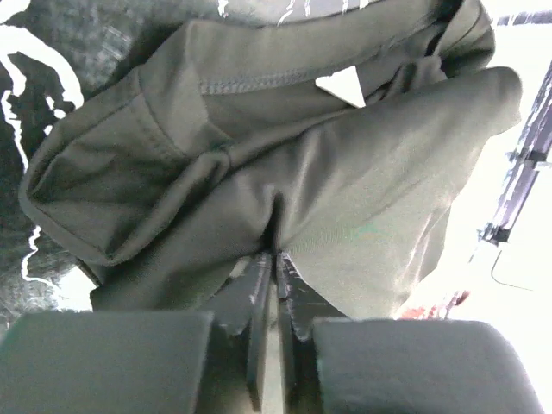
Question: At what distance from the camera does the surface at <141, 118> appear?
Options: 4 centimetres | 11 centimetres | 7 centimetres
Answer: 11 centimetres

Question: Taking depth into account, what's the distance between the surface at <93, 283> and the surface at <61, 170>?
Options: 5 centimetres | 9 centimetres
Answer: 5 centimetres

Question: The surface at <166, 236> or the surface at <468, 51>: which one is nearer the camera?
Options: the surface at <166, 236> | the surface at <468, 51>
Answer: the surface at <166, 236>

